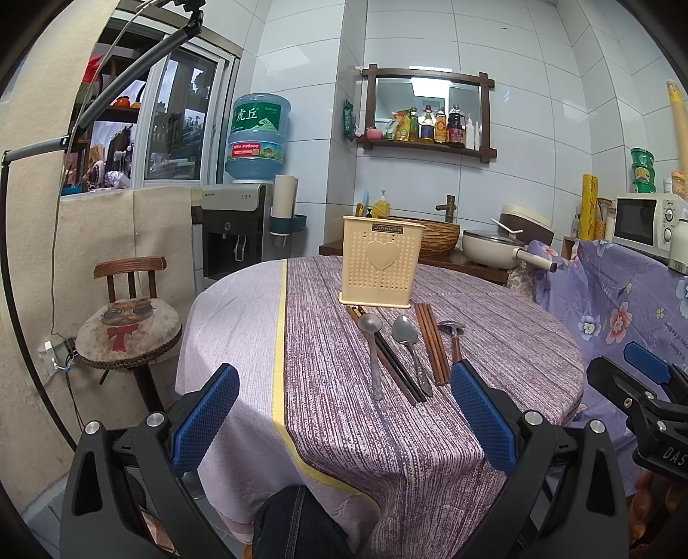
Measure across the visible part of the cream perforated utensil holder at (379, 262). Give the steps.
Actual size ≈ 12.9 cm
Edges: (343, 259), (416, 264)
Size in the image = √((416 - 343)² + (264 - 259)²) = 73 px
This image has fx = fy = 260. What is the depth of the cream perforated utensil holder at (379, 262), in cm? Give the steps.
Depth = focal length × actual size / size in the image = 260 × 12.9 / 73 = 45.9 cm
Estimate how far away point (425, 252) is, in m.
1.035
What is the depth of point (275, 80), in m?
0.995
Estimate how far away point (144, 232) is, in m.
0.745
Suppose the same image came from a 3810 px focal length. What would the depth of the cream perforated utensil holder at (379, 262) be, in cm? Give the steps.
Depth = focal length × actual size / size in the image = 3810 × 12.9 / 73 = 673.3 cm
